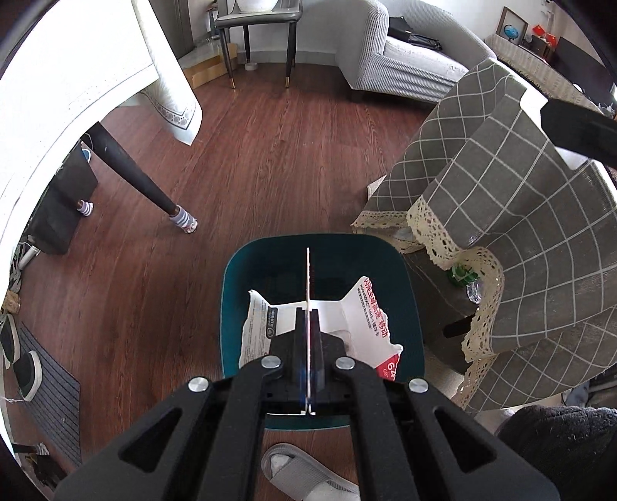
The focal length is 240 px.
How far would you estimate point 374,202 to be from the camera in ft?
1.547

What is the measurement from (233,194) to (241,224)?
11.5cm

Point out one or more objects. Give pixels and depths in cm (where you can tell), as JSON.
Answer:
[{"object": "teal bin", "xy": [231, 293], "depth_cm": 27.3}, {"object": "thin card", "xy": [307, 278]}, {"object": "torn white wrapper", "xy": [370, 308]}]

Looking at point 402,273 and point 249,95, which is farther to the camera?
point 249,95

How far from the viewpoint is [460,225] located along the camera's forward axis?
19.6 cm

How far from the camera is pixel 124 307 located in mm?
497

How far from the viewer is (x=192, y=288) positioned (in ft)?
1.765

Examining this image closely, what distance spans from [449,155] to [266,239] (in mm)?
301

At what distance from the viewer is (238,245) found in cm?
59.6

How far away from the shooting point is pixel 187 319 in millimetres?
505

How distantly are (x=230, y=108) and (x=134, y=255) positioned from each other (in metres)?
0.764

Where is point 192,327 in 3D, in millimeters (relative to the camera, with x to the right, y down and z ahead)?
(-270, 171, 498)

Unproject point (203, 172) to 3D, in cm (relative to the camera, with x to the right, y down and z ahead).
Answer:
(-34.4, -27.9, 70.6)

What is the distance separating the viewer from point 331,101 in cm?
94.3

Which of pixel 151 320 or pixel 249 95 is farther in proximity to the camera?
pixel 249 95

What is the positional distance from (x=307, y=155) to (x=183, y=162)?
1.476ft

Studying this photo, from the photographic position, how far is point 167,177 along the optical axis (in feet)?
2.278

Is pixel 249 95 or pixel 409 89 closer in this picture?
pixel 409 89
